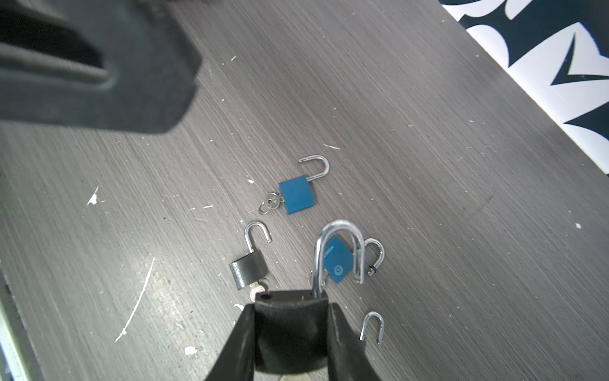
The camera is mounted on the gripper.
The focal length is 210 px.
What's the depth of the point at 312,218 in this frame?
=> 26.4 cm
Less than 50 cm from the camera: is that where the point at 295,211 is?
=> yes
Need depth of the point at 367,75 from the camera.
=> 33.0 cm
